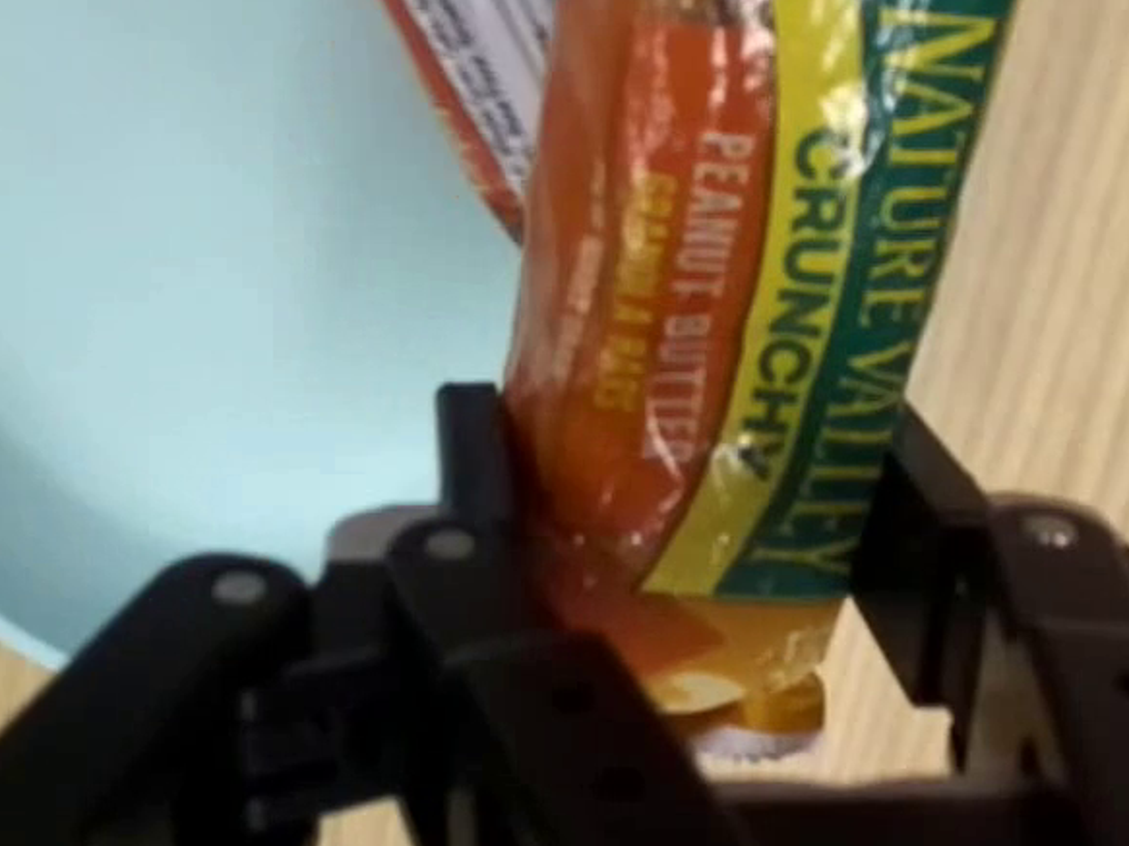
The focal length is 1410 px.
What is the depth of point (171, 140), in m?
0.236
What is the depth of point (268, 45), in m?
0.232
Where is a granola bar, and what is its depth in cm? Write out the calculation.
Pixel: (775, 163)
Opposite edges: (536, 150), (959, 201)
Span in the image = √((959 − 536)² + (201 − 150)²) = 426 px
Actual span ≈ 3.9 cm
Distance = focal length × actual span / span in the image = 1410 × 3.9 / 426 = 12.9 cm
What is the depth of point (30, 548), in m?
0.239
